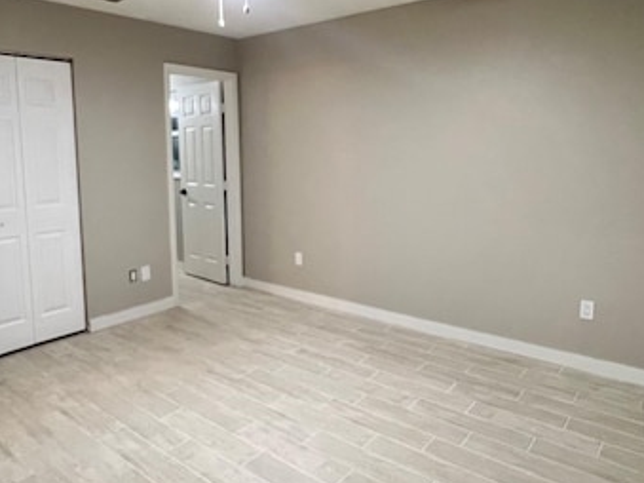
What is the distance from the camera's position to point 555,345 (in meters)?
3.40

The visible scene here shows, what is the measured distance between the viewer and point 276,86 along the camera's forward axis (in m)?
4.44

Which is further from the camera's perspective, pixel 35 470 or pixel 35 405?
pixel 35 405

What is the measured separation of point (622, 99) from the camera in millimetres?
2933

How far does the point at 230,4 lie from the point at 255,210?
6.61 feet

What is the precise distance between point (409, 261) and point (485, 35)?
1.73m

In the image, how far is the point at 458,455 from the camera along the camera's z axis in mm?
2414

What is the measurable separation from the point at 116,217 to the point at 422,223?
246cm

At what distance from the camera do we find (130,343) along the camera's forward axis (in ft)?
11.8

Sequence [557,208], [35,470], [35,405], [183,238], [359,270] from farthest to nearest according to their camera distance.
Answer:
[183,238] → [359,270] → [557,208] → [35,405] → [35,470]

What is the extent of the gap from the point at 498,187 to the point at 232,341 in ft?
7.25

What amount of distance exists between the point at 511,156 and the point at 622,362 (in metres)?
1.42

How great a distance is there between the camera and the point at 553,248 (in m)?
3.31

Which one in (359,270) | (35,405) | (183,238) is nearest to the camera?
(35,405)

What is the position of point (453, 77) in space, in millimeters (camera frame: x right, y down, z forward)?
(914, -1190, 3468)

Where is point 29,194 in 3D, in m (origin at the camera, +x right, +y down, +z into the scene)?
(-2.12, -0.35, 3.33)

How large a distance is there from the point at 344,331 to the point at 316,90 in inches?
80.9

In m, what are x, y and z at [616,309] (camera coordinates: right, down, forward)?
(1.77, 0.39, 3.16)

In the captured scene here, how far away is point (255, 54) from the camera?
4.53 m

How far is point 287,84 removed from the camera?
172 inches

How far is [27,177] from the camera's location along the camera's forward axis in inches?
130

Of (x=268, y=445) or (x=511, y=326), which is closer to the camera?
(x=268, y=445)

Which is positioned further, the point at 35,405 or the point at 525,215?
the point at 525,215
